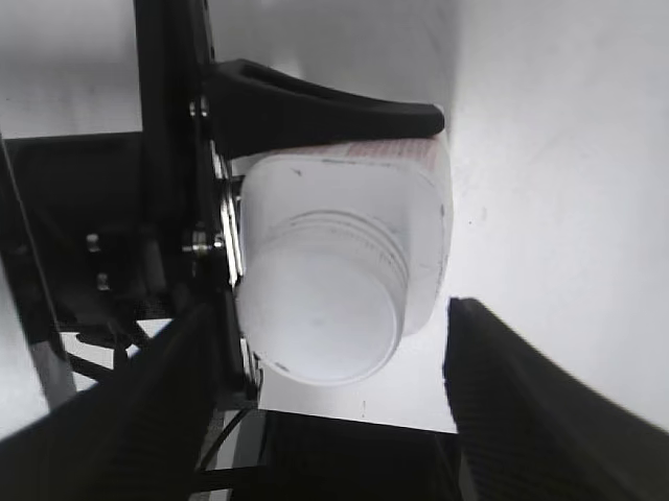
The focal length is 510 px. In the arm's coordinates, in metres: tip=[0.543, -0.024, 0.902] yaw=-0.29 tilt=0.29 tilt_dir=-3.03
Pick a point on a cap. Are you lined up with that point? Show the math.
Cap: at (319, 318)
Where the gripper would land: (331, 339)
Offset right in the image ~ -0.003 m
Offset up in the image ~ 0.009 m
Image right, in the arm's axes = (cos(yaw), sin(yaw)) = (cos(-0.29), sin(-0.29)) = (0.958, -0.286)
Image up, in the arm's axes = (-sin(yaw), cos(yaw)) = (0.286, 0.958)
Move = offset right * image right + offset up * image up = -0.003 * (0.958, -0.286) + 0.009 * (0.286, 0.958) = (0.000, 0.009) m
New position = tip + move = (0.543, -0.024) + (0.000, 0.009) = (0.543, -0.015) m
Distance to move = sqrt(0.000**2 + 0.009**2) = 0.009 m
Lined up (within 0.02 m)? 0.009 < 0.02, so yes
